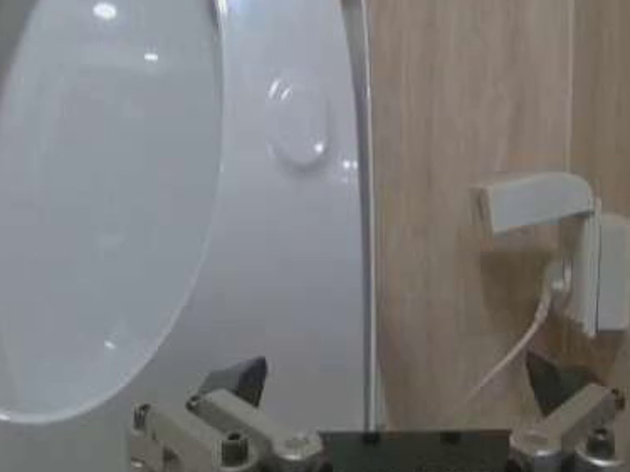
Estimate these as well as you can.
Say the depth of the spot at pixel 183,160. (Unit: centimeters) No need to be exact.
38
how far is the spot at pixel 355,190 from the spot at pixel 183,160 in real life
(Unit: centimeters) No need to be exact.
14
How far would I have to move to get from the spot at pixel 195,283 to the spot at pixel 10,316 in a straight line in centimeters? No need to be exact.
13
